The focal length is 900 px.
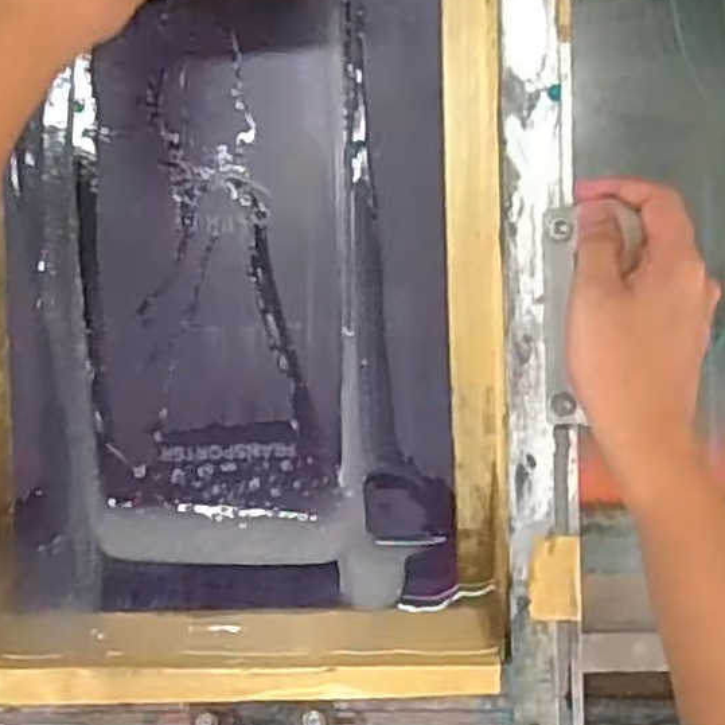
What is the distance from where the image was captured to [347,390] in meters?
0.539

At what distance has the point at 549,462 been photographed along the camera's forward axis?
51.5 cm

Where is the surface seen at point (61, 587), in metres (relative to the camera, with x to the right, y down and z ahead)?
(-0.183, 0.136, 0.530)

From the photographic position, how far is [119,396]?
0.535 meters

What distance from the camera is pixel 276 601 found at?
53.8 centimetres

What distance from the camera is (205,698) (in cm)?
51.8

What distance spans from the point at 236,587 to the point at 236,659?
42 mm

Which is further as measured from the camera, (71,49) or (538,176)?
(538,176)

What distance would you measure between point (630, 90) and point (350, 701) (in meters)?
0.393

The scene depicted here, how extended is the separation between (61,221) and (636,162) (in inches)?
13.59

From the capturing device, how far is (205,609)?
53.4 cm

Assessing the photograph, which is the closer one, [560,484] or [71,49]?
[71,49]

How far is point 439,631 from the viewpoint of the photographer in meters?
0.529

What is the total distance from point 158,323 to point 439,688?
10.56 inches

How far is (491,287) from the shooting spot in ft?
1.758

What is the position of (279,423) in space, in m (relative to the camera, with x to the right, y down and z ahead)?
(-0.051, 0.037, 0.539)

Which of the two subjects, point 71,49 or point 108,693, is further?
point 108,693

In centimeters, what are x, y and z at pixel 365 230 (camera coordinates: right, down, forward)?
(0.1, -7.7, 53.5)

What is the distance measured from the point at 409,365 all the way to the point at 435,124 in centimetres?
14.1

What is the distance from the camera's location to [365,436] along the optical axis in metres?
0.539

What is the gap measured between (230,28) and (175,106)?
56mm
